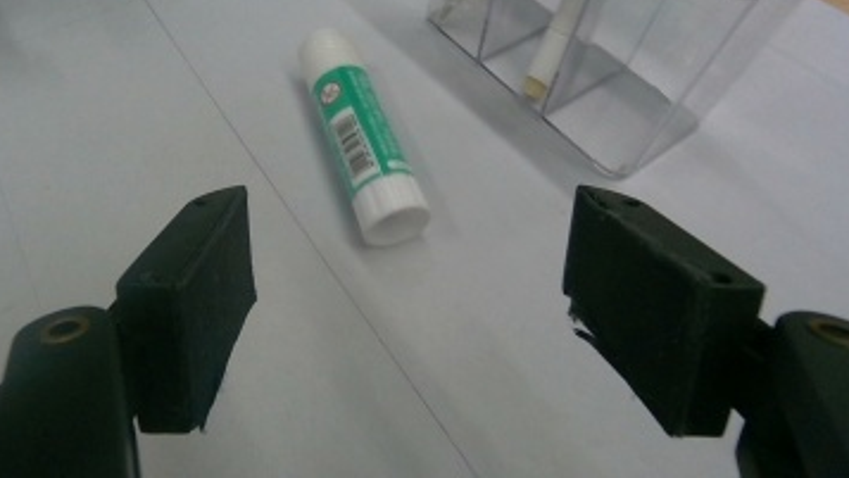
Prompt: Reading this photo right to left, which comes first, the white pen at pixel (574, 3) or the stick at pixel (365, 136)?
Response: the white pen

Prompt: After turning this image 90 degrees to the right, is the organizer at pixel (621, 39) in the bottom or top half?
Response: bottom

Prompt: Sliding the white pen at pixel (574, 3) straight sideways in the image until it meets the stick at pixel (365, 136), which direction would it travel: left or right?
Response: left

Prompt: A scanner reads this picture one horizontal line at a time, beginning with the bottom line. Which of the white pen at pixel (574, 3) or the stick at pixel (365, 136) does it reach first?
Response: the stick

